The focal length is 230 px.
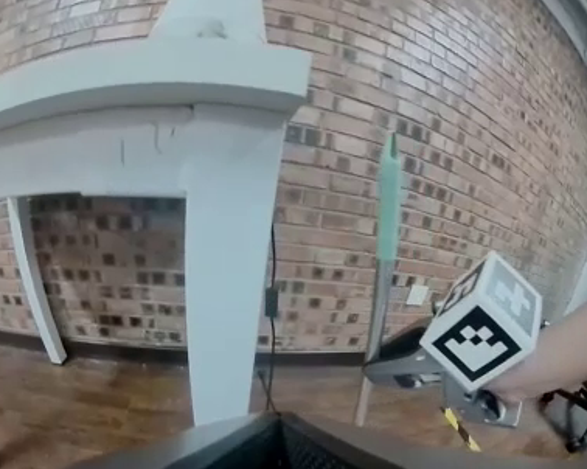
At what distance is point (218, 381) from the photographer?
157 millimetres

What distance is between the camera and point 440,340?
0.155 meters

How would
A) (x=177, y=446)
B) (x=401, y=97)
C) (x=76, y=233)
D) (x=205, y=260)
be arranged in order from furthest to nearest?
(x=401, y=97), (x=76, y=233), (x=205, y=260), (x=177, y=446)

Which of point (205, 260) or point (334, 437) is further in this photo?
point (205, 260)

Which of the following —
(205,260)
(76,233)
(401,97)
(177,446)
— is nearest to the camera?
(177,446)

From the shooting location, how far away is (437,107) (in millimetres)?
799

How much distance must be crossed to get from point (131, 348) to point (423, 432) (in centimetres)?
118.2

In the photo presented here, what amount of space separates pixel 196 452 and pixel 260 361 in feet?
2.981

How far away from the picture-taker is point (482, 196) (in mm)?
926

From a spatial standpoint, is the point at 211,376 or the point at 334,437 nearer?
the point at 334,437

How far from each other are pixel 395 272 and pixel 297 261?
0.409 metres

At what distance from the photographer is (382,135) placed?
776 millimetres

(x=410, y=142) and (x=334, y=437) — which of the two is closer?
(x=334, y=437)

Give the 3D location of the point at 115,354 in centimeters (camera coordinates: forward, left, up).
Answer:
(69.3, 71.3, -44.3)

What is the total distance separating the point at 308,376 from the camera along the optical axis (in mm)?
845

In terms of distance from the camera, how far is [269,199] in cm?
13.6

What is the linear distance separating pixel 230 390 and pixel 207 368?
3.1 cm

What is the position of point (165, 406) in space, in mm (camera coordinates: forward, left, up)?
(566, 428, -550)

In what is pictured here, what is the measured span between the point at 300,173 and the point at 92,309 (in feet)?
2.886

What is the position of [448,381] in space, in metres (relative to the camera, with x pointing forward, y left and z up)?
(0.162, -0.143, -0.121)

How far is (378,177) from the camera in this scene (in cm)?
80.2

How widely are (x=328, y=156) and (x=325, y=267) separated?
37.1cm

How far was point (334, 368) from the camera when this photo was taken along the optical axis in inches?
36.02
